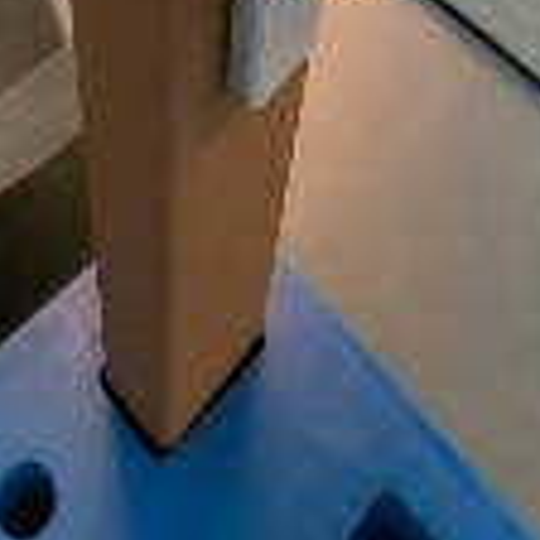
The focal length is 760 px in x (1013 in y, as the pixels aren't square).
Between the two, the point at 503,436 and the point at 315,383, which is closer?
the point at 315,383

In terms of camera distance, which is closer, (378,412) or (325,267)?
(378,412)

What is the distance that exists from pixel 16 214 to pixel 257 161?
13.0cm

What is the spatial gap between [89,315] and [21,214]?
0.046m

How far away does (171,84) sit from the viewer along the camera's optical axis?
13.1cm

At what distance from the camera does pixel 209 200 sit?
164 millimetres

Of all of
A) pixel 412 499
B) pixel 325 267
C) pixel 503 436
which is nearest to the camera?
pixel 412 499

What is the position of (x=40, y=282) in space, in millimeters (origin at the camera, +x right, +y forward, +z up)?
(-93, 302, -4)

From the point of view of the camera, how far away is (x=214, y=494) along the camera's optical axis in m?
0.230

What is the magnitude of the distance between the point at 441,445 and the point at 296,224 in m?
0.114

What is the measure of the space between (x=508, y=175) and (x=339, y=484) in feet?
0.584

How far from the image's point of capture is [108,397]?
238 millimetres

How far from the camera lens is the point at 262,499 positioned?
0.232 metres

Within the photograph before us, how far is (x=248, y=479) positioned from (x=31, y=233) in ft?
0.366

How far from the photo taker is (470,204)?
0.356m

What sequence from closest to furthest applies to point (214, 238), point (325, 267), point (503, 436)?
1. point (214, 238)
2. point (503, 436)
3. point (325, 267)

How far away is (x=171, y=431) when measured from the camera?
22.2 centimetres

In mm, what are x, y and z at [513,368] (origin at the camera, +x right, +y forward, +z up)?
(97, 323, -29)

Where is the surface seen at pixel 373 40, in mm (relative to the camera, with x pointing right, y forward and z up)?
(53, 396, 90)

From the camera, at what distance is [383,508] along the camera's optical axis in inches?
9.62

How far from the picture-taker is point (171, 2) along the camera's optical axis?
0.120 m

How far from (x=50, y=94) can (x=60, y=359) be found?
0.140 meters

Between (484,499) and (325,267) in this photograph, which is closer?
(484,499)
